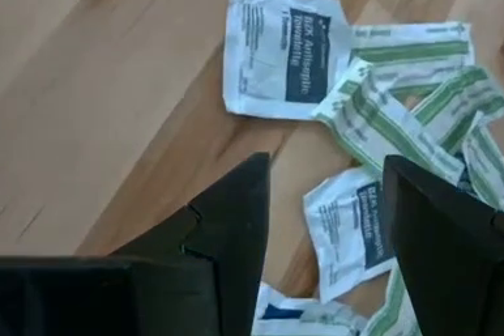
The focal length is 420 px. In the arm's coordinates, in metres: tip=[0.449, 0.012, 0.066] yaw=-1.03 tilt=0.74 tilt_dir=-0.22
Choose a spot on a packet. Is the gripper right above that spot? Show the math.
Packet: at (286, 29)
Spot straight below the gripper: (240, 179)
Gap right in the picture ≈ 0.015 m
Gap up in the picture ≈ 0.058 m
Picture right, in the arm's axes = (cos(yaw), sin(yaw)) = (cos(-1.03), sin(-1.03)) = (0.515, -0.857)
Picture up, in the arm's axes = (-sin(yaw), cos(yaw)) = (0.857, 0.515)
Move = gap right · picture right + gap up · picture up = 0.015 · (0.515, -0.857) + 0.058 · (0.857, 0.515) = (0.057, 0.017) m
Goal = tip + move = (0.449, 0.012) + (0.057, 0.017) = (0.506, 0.029) m
Length of the move = √(0.057² + 0.017²) = 0.059 m
Lined up (within 0.02 m)? 0.059 ≥ 0.02, so no
